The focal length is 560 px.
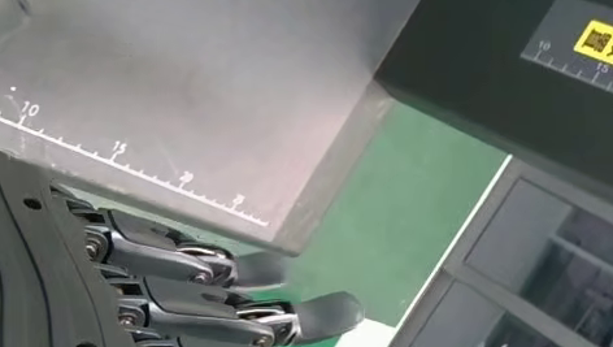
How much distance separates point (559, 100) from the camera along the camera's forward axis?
308mm

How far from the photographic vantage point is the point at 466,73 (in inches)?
13.55

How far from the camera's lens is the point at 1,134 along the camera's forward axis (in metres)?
0.235

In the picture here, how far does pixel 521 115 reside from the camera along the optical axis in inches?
12.50

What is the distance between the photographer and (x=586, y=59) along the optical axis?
0.306 meters

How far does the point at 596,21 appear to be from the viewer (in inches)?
12.18
